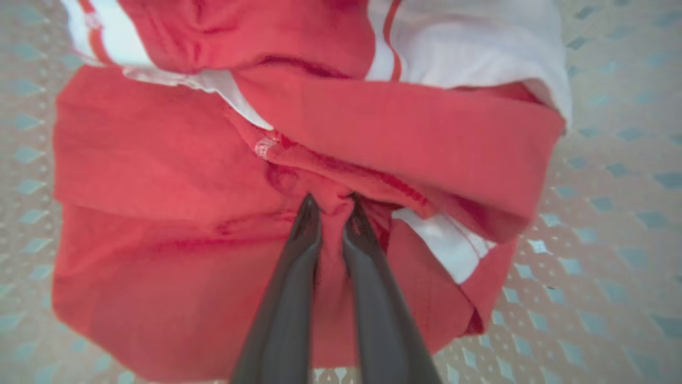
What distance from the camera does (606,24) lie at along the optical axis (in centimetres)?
14.0

